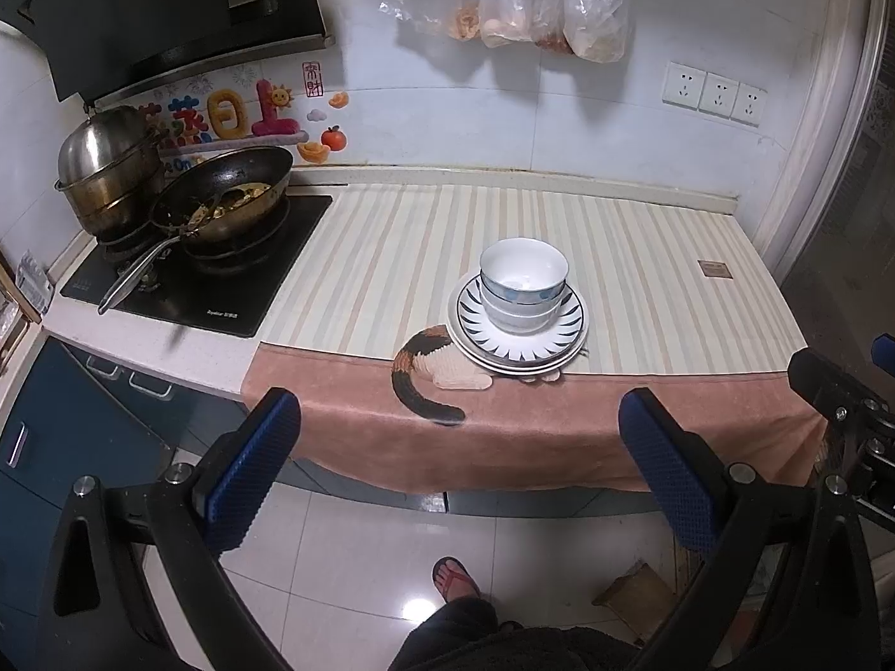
From where the picture was taken, the white bowl at [523, 270] is about 527 millimetres away.
The black wok appears at a camera distance of 740 millimetres.
Side to side, the width of the white bowl at [523, 270] is about 114 millimetres.
